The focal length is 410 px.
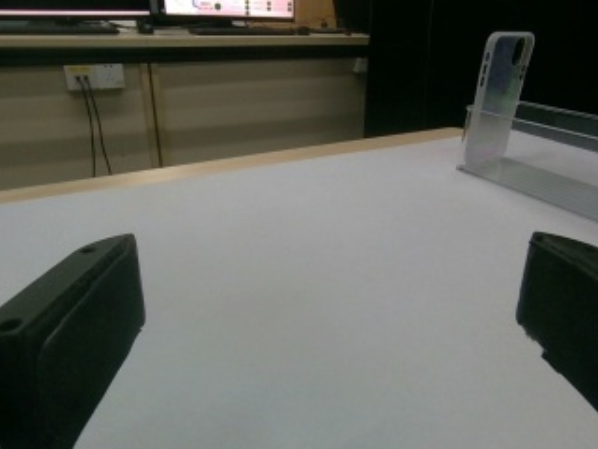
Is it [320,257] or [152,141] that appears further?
[152,141]

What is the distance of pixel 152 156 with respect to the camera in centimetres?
150.1

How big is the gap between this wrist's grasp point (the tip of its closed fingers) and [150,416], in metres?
0.130

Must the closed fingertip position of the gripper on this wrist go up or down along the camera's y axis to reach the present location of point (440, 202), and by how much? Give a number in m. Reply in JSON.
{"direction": "up", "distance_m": 0.029}

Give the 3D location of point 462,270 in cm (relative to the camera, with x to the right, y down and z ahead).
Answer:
(12.0, 3.4, 30.0)

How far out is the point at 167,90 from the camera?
1437 millimetres

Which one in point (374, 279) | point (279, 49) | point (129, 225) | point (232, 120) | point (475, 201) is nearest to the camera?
point (374, 279)

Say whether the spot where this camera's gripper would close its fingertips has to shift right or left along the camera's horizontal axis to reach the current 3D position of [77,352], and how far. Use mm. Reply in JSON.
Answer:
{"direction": "left", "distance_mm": 44}

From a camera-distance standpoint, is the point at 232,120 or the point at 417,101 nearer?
the point at 417,101

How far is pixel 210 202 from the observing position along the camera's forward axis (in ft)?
1.238

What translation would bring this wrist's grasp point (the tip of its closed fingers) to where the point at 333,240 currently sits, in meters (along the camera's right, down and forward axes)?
(0.021, 0.005, 0.216)

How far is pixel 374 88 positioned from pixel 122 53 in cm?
85.2

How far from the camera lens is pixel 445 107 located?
1318 mm

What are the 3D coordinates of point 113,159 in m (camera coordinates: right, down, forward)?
(-0.659, -0.229, 1.420)

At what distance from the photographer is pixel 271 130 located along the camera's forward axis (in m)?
1.751

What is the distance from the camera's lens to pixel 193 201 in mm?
378

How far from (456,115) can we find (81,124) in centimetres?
121.3

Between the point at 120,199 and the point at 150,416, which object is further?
the point at 120,199

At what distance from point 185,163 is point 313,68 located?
26.40 inches

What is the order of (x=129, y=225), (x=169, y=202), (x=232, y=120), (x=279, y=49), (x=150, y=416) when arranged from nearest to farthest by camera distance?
(x=150, y=416) → (x=129, y=225) → (x=169, y=202) → (x=279, y=49) → (x=232, y=120)

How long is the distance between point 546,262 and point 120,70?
4.799 ft

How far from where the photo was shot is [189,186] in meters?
0.408

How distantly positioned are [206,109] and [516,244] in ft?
4.595

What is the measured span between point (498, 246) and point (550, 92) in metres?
0.912

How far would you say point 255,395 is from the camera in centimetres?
19.6

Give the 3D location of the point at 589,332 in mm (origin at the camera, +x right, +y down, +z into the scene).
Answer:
(54, 20, 76)

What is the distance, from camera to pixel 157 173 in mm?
499
